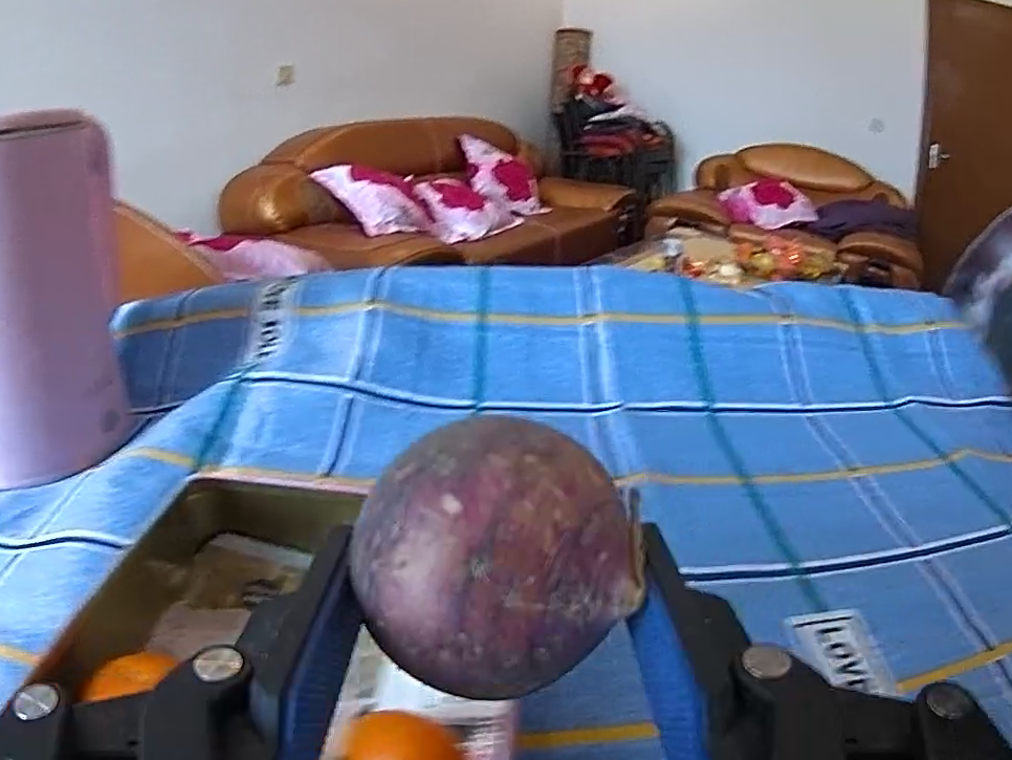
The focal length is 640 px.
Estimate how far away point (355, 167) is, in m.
2.41
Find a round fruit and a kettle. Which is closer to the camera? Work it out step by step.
Round fruit: at (496, 561), depth: about 9.0 cm
Kettle: at (13, 197), depth: about 26.2 cm
Comparison: 9.0 < 26.2
Closer to the camera: round fruit
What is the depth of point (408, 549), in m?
0.09
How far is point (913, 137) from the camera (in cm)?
326.2
